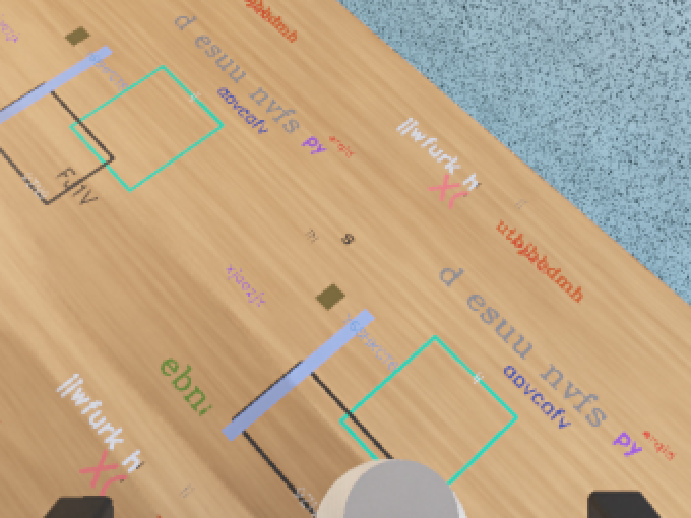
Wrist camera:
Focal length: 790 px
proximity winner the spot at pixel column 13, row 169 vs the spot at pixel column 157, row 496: The spot at pixel column 157, row 496
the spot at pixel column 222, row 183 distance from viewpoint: 42.6 cm
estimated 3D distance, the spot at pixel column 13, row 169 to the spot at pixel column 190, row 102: 10.1 cm
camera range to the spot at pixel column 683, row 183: 80.6 cm
